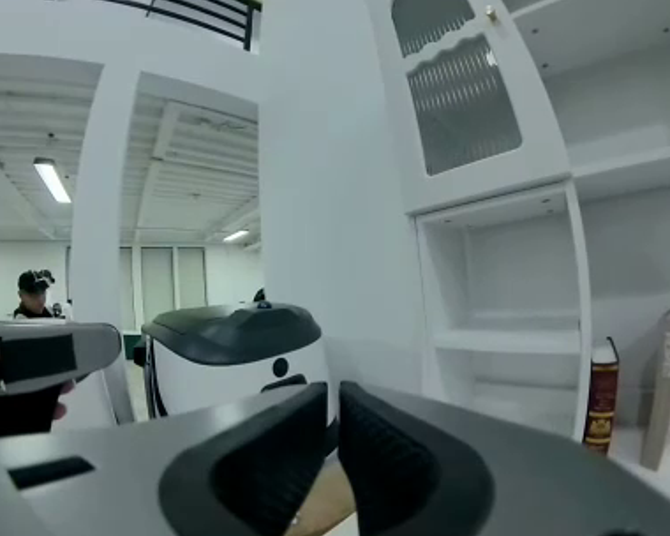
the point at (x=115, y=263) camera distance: 1025 mm.
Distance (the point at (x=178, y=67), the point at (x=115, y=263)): 1209 mm.
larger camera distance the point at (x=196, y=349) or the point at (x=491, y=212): The point at (x=196, y=349).
